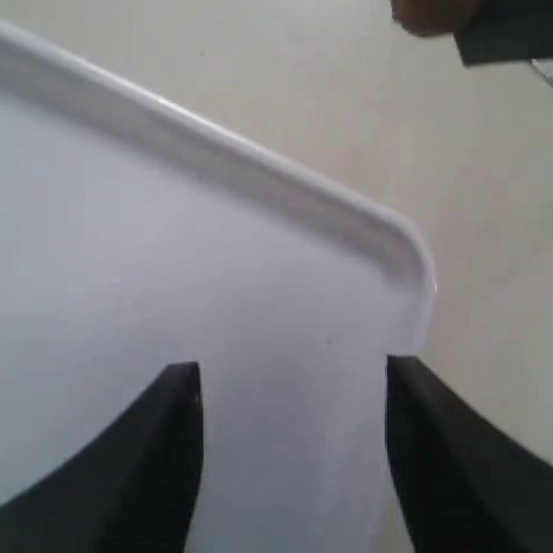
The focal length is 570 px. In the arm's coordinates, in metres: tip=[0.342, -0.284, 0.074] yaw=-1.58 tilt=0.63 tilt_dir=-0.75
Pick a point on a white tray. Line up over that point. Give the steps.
White tray: pixel (110, 239)
Going straight down, the gripper lands at: (177, 362)
Gap right in the picture: about -0.023 m
Gap up in the picture: about 0.043 m
Picture right, in the arm's axes = (cos(yaw), sin(yaw)) = (cos(-1.58), sin(-1.58)) = (-0.009, -1.000)
Picture up, in the arm's axes = (-sin(yaw), cos(yaw)) = (1.000, -0.009)
Move = gap right * picture right + gap up * picture up = -0.023 * (-0.009, -1.000) + 0.043 * (1.000, -0.009) = (0.043, 0.023) m
Target = tip + move = (0.342, -0.284) + (0.043, 0.023) = (0.385, -0.261) m
Distance to move = sqrt(0.043^2 + 0.023^2) = 0.049 m
Already lined up (within 0.02 m)? 0.049 >= 0.02, so no
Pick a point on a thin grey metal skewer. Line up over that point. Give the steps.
Thin grey metal skewer: pixel (543, 74)
Going straight down, the gripper lands at: (177, 362)
Gap right in the picture: about 0.187 m
Gap up in the picture: about 0.137 m
Picture right, in the arm's axes = (cos(yaw), sin(yaw)) = (cos(-1.58), sin(-1.58)) = (-0.009, -1.000)
Picture up, in the arm's axes = (-sin(yaw), cos(yaw)) = (1.000, -0.009)
Move = gap right * picture right + gap up * picture up = 0.187 * (-0.009, -1.000) + 0.137 * (1.000, -0.009) = (0.135, -0.188) m
Target = tip + move = (0.342, -0.284) + (0.135, -0.188) = (0.477, -0.472) m
Distance to move = sqrt(0.135^2 + (-0.188)^2) = 0.231 m
Already lined up (within 0.02 m)? 0.231 >= 0.02, so no
